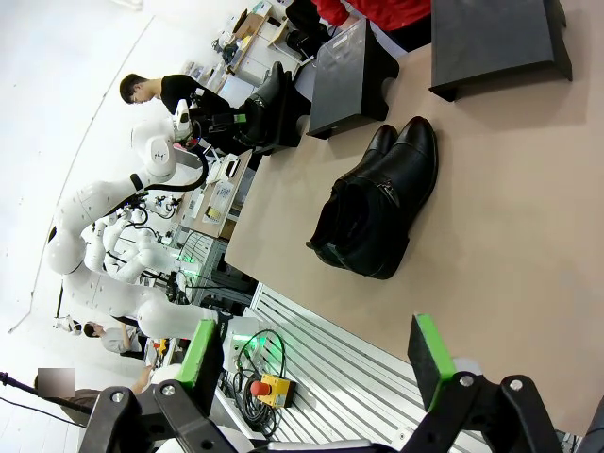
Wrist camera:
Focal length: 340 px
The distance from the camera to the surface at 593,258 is 24.6 centimetres.
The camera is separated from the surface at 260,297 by 118.8 centimetres.
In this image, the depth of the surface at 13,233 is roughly 315.6 centimetres.
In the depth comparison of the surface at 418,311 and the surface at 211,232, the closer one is the surface at 418,311.
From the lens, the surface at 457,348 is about 35.3 centimetres away.
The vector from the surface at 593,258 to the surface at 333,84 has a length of 63.5 centimetres.
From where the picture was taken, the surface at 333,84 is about 72.1 centimetres away.
